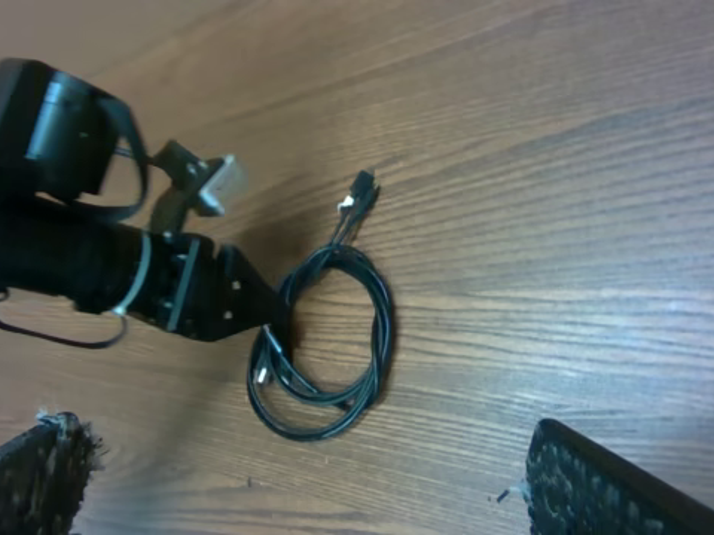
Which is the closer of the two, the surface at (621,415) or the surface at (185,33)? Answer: surface at (621,415)
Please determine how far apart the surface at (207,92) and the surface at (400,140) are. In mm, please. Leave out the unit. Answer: 289
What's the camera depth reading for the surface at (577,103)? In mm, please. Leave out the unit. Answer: 351
